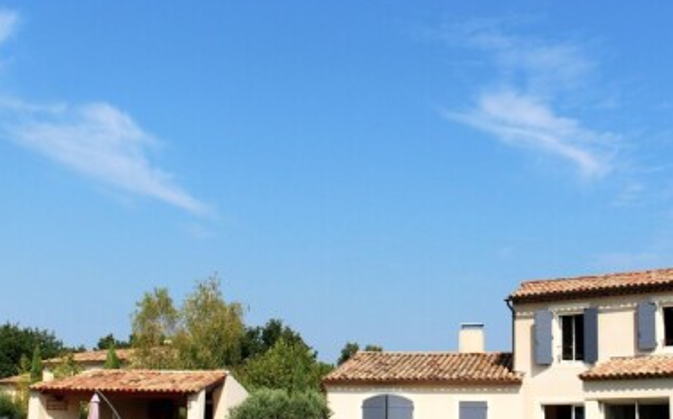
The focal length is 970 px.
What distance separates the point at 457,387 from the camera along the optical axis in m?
29.2

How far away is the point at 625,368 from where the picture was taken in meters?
26.1

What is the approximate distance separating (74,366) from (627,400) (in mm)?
31167

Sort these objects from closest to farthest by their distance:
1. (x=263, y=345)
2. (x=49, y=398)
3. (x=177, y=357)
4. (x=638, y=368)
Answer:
(x=638, y=368), (x=49, y=398), (x=177, y=357), (x=263, y=345)

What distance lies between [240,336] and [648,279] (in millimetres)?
26436

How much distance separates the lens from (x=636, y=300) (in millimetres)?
27297

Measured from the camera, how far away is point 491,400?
2883cm

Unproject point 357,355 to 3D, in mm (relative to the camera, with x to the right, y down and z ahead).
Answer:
(722, 4935, 32496)

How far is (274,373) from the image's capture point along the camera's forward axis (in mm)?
43392

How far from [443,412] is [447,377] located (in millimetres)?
1112

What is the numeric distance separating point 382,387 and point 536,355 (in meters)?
4.87

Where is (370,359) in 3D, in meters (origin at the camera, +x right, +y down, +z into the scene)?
(1.12, 4.96, 31.88)

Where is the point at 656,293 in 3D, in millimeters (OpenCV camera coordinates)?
(9033, 2367, 26941)

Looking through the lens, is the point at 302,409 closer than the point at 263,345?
Yes

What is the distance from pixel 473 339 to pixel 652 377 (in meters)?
8.16

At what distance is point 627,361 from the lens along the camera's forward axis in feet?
87.9

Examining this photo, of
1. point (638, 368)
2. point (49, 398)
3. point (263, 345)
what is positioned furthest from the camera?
point (263, 345)

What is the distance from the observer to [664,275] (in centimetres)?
2713

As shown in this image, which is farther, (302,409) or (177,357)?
(177,357)

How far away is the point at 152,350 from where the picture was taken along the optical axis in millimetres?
48177

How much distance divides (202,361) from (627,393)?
26186mm

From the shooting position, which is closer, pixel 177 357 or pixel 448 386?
pixel 448 386

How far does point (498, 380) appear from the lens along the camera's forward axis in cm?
2865
